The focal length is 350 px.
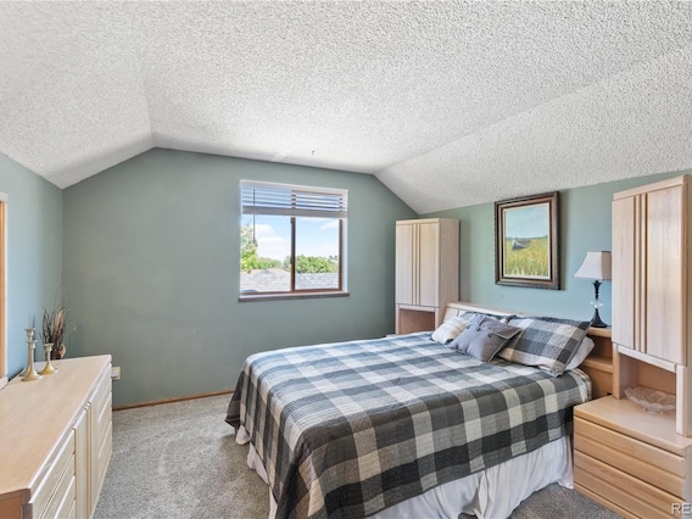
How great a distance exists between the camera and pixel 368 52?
175cm

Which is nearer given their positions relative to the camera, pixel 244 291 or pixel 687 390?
pixel 687 390

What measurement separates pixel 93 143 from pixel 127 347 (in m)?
1.89

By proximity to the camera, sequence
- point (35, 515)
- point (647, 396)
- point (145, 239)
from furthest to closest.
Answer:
point (145, 239) > point (647, 396) > point (35, 515)

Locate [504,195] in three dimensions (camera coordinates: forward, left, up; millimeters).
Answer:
(3496, -1651, 661)

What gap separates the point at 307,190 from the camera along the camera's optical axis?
4.10 metres

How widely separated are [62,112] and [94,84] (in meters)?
0.29

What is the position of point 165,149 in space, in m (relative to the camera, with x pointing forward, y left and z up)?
(3.47, 1.77, 1.08)

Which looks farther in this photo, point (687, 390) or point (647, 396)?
point (647, 396)

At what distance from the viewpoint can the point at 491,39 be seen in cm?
159

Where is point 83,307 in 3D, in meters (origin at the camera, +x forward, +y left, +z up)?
(3.24, 2.37, -0.44)

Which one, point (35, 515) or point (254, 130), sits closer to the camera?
point (35, 515)

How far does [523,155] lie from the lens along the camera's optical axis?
2.81 m

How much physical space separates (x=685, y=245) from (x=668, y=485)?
4.06ft

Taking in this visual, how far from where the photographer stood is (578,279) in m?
2.91

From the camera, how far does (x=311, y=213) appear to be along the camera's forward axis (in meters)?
4.12

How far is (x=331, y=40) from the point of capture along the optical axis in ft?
5.45

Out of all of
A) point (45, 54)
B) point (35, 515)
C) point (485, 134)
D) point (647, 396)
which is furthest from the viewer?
point (485, 134)

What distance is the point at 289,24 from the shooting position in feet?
5.09

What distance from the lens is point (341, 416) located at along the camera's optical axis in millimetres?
1756

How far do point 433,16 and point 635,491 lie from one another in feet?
8.61

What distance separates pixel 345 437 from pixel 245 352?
2365mm

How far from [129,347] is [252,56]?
291 centimetres
